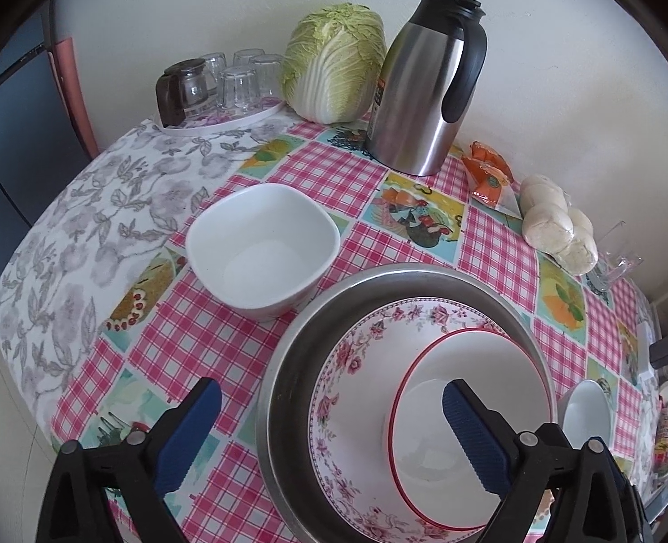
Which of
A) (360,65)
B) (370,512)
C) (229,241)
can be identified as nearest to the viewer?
(370,512)

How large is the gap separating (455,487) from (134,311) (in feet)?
1.05

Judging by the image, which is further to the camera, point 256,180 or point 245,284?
point 256,180

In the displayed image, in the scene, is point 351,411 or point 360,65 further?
point 360,65

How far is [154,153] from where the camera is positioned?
0.35 m

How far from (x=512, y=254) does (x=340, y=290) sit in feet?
0.87

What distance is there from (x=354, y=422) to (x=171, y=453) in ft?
0.43

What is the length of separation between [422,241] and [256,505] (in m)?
0.31

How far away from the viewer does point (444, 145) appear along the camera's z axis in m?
0.34

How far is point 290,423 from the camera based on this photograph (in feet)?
0.46

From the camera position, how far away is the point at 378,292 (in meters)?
0.20

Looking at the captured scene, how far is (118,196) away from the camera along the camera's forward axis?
0.963ft

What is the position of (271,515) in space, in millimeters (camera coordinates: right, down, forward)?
(-48, 182, 143)

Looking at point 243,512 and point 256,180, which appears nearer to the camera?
point 243,512

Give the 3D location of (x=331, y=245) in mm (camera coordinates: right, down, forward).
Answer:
(-2, -19, 210)

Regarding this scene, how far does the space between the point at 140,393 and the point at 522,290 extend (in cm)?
42.7

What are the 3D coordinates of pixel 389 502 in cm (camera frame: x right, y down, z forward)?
(3.8, 15.2, 13.2)

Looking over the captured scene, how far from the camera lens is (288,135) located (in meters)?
0.39

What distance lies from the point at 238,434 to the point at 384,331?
13.9 centimetres

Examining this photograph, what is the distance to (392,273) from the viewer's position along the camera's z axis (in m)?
0.20

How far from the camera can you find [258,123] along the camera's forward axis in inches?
15.97

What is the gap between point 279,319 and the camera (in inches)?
9.18

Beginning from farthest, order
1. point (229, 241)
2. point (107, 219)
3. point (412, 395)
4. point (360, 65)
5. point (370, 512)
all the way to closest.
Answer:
point (360, 65) → point (107, 219) → point (229, 241) → point (412, 395) → point (370, 512)
